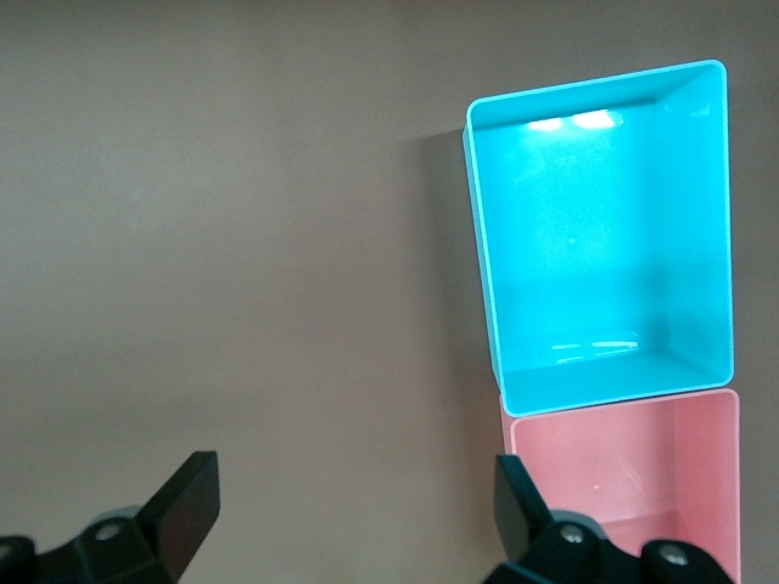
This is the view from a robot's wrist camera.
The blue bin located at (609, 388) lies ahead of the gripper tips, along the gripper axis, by 32.1 cm.
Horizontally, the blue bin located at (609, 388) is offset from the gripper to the right.
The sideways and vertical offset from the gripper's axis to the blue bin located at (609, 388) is 24.2 cm to the right and 7.8 cm down.
